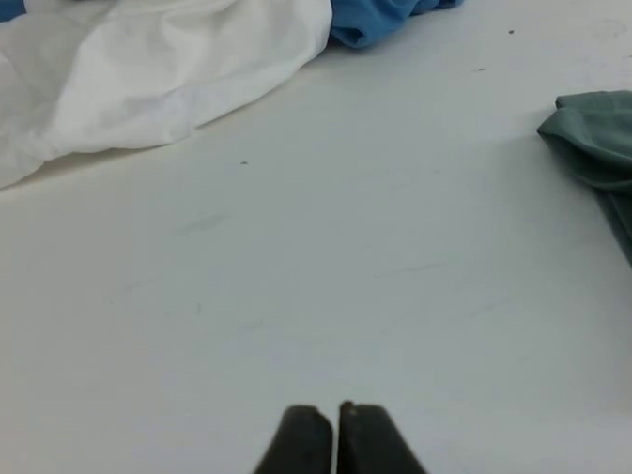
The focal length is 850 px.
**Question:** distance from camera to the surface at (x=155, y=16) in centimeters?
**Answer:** Roughly 45.3 cm.

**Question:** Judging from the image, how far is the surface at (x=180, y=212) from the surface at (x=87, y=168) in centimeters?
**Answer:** Roughly 6.9 cm.

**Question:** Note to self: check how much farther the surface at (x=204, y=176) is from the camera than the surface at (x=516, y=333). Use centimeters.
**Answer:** Roughly 10.5 cm.

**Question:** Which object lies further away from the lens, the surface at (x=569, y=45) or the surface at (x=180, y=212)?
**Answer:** The surface at (x=569, y=45).

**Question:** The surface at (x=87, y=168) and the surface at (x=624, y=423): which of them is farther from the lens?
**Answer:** The surface at (x=87, y=168).

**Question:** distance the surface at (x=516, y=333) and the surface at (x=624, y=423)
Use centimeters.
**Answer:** Roughly 5.0 cm.

